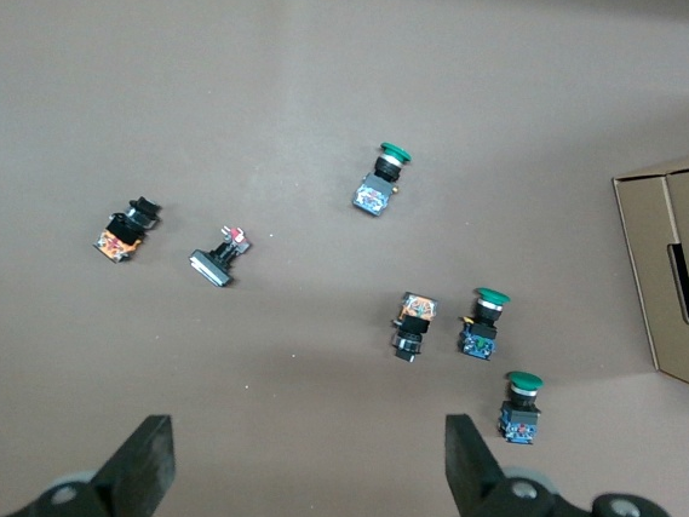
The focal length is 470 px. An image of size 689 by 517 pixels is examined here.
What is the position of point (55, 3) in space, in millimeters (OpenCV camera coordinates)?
(-324, -286, 518)

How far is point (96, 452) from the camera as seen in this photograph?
0.552 metres

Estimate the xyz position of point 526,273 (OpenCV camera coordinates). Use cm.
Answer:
(21.5, 1.7, 55.4)

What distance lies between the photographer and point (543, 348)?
561 millimetres

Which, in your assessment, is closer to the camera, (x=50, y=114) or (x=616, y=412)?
(x=50, y=114)

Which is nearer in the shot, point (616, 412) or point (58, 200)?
point (58, 200)

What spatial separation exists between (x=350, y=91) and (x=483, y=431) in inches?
17.04

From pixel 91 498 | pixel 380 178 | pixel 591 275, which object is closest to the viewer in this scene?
pixel 91 498

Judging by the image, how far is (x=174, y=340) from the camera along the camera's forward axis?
54.6 cm

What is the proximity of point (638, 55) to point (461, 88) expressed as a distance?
211 millimetres

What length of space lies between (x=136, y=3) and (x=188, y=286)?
12.78 inches

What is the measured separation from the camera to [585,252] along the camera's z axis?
0.555 m

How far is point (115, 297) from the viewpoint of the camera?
54.1 cm

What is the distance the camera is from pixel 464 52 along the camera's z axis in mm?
535

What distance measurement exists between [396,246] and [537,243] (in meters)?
0.166

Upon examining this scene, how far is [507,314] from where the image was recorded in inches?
21.92

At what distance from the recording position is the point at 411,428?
0.562 meters

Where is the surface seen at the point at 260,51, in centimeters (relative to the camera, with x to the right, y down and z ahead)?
(-9.5, -23.5, 52.8)

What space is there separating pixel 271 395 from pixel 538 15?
0.539 meters

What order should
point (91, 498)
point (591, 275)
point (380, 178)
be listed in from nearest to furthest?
point (91, 498) < point (380, 178) < point (591, 275)

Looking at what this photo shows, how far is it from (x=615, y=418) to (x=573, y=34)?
460 mm

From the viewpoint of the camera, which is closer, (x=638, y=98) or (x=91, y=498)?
(x=91, y=498)

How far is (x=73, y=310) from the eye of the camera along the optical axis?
0.541m
